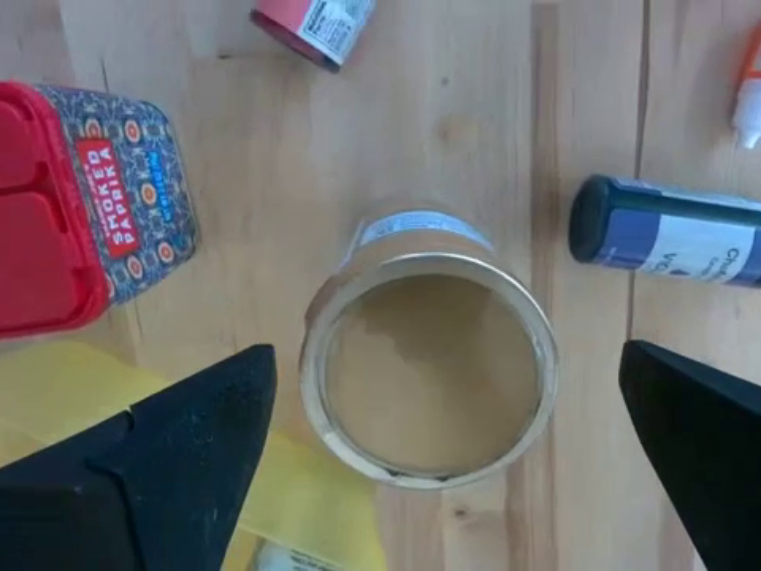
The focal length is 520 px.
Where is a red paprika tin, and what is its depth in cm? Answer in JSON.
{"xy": [54, 227], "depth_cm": 13.3}
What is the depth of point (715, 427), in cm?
7.9
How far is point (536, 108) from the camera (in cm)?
20.5
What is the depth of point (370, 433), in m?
0.117
